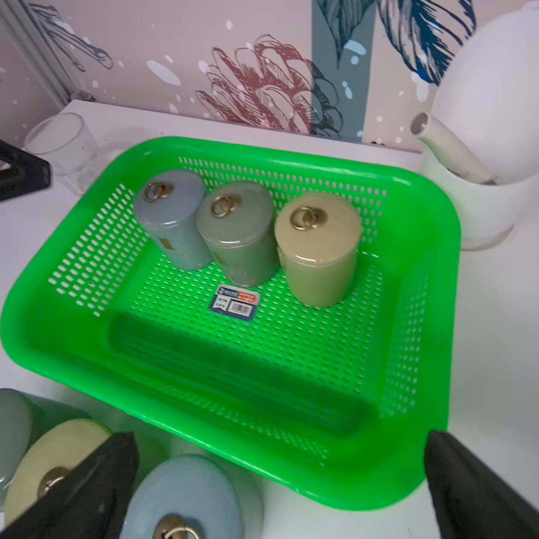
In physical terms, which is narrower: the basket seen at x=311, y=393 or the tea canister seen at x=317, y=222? tea canister
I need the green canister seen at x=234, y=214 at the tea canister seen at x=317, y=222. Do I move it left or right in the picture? right
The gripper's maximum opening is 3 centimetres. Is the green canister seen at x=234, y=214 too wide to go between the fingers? yes
